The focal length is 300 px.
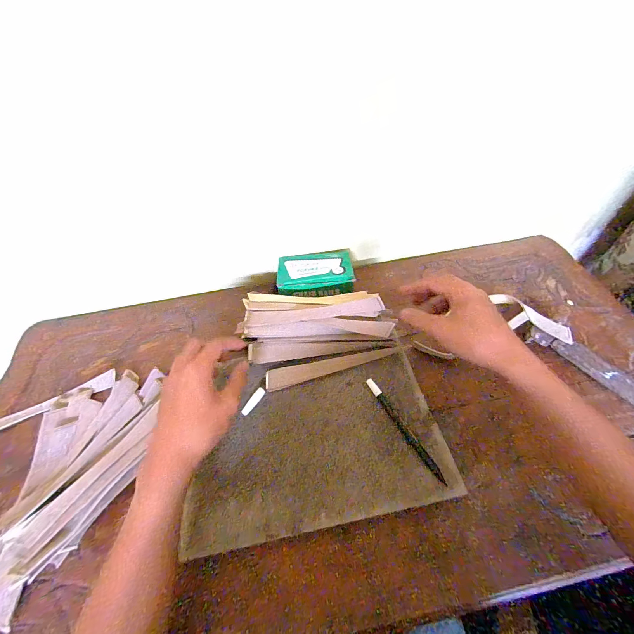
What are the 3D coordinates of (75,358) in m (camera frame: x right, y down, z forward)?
(-0.359, 0.062, 0.442)

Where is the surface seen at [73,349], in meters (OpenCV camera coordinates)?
(-0.373, 0.050, 0.455)

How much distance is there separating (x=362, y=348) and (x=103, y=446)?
33.3 centimetres

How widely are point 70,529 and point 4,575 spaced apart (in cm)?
6.9

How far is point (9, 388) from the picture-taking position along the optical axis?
1.364ft

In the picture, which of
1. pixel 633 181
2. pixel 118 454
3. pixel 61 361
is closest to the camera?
pixel 118 454

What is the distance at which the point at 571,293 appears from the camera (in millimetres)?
476

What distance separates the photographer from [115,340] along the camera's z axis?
1.509ft

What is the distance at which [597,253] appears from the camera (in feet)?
1.893

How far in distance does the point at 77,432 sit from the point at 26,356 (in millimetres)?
194

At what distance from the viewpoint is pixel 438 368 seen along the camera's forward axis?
380 millimetres

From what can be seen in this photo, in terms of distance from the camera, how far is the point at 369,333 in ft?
1.272

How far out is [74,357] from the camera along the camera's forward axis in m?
0.441

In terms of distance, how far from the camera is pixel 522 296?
0.476 metres

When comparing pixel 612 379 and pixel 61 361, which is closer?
pixel 612 379

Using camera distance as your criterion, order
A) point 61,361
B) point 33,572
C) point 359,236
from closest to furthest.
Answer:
point 33,572 → point 61,361 → point 359,236

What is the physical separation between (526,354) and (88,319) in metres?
0.631

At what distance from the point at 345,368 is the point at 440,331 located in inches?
5.43

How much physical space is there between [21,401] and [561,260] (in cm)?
86.1

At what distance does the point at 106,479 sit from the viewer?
1.068ft

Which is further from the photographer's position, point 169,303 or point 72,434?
point 169,303

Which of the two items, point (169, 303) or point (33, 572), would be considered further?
point (169, 303)

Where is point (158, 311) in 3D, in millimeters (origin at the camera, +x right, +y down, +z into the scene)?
(-264, -9, 493)
